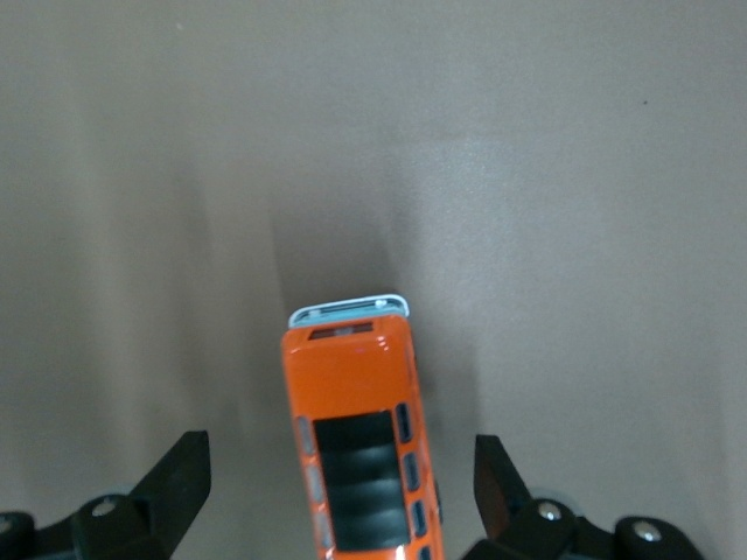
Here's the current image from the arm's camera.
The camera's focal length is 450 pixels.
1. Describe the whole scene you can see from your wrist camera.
An orange toy vehicle with a dark panel on its roof and a pale blue bumper sits on a plain grey surface. Two black gripper fingers reach in from the lower left and lower right, one on each side of the toy. The rest of the surface is empty, with soft shadows and reflections on it.
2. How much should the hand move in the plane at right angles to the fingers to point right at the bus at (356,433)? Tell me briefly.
Correction is 0.004 meters right and 0.012 meters up.
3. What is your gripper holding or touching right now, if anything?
Nothing, the fingers are open.
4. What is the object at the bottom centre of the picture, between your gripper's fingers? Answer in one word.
Van
